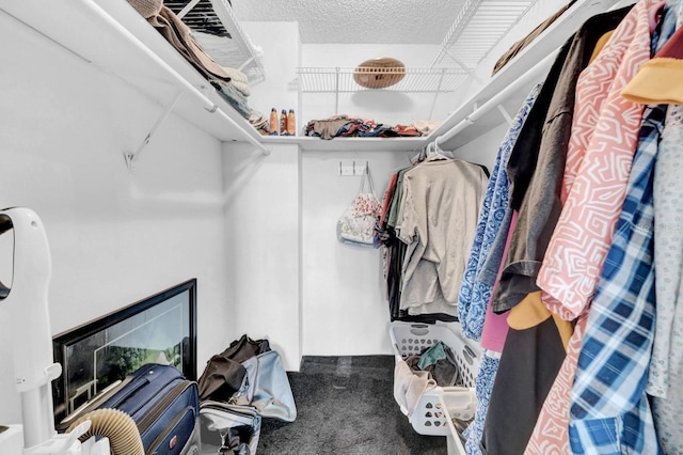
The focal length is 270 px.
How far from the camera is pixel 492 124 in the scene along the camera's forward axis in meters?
1.40

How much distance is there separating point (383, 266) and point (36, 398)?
6.34 feet

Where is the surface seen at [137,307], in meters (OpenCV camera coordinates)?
(-0.80, 0.31, 1.06)

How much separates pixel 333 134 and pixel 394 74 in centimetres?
57

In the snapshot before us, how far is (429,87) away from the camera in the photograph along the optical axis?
213 centimetres

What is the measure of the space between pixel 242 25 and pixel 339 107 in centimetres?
86

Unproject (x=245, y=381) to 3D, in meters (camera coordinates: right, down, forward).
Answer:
(-0.54, 0.88, 1.54)

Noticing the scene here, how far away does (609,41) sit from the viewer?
465 millimetres

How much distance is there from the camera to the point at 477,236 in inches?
28.6

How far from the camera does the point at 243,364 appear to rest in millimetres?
1632

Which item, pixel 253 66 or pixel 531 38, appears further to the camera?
pixel 253 66

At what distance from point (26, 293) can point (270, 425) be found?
1.51 metres

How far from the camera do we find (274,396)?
161 cm

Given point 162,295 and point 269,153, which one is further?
point 269,153

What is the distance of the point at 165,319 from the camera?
49.4 inches

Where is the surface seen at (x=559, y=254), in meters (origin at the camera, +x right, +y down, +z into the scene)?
(0.33, 0.04, 0.41)

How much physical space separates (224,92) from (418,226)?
1.18m

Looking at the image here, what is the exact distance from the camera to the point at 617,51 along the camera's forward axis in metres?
0.45

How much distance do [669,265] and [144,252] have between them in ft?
4.88

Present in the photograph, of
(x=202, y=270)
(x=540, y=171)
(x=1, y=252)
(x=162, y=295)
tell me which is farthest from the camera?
(x=202, y=270)

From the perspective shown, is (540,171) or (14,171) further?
(14,171)

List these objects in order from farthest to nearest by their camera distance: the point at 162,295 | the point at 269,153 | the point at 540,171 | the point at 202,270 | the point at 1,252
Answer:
the point at 269,153 → the point at 202,270 → the point at 162,295 → the point at 1,252 → the point at 540,171

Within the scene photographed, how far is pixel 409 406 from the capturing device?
1449mm
